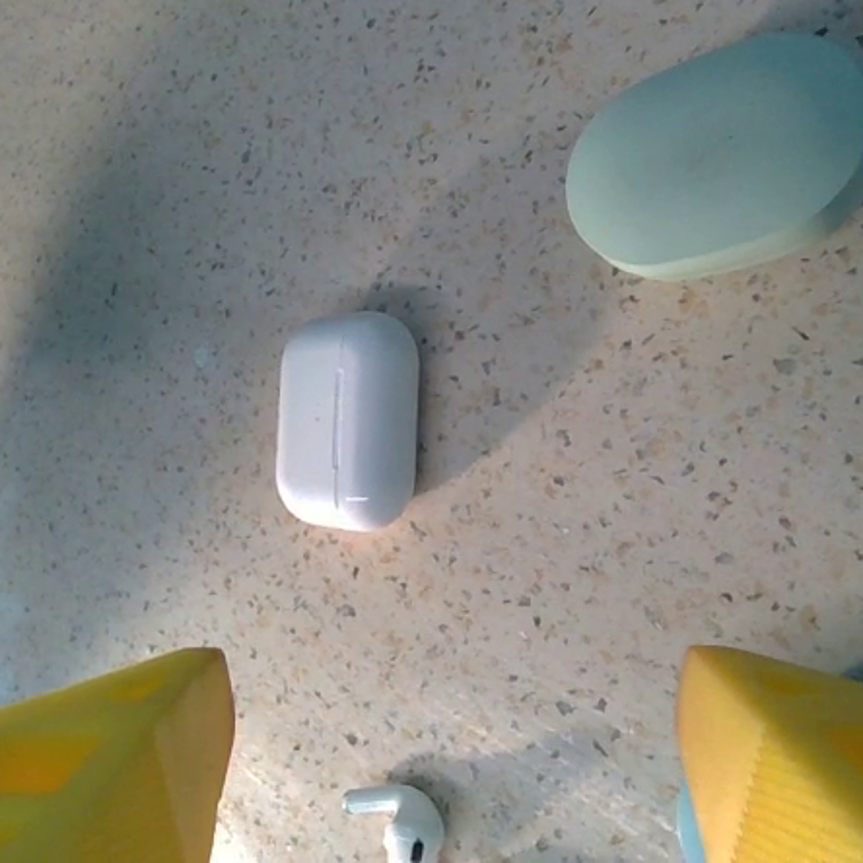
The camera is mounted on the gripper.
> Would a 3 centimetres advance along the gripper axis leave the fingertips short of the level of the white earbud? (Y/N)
Y
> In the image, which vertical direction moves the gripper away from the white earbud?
Up
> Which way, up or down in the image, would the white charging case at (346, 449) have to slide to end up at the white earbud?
Down
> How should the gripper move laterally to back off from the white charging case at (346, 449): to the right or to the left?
Right
